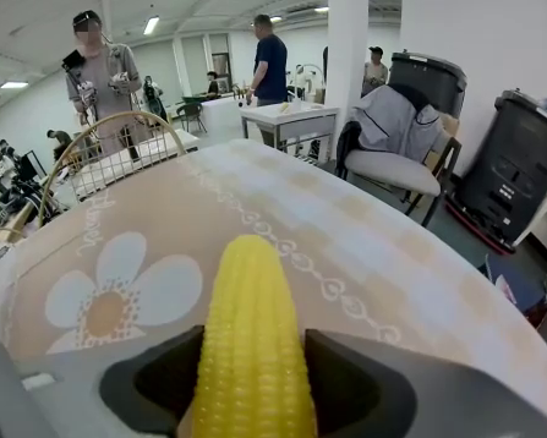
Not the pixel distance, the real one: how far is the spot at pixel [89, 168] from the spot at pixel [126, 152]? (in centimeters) The distance is about 25.4 cm.
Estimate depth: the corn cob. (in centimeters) About 5.9 cm.
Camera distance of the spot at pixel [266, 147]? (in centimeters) I'd say 32.2 cm.
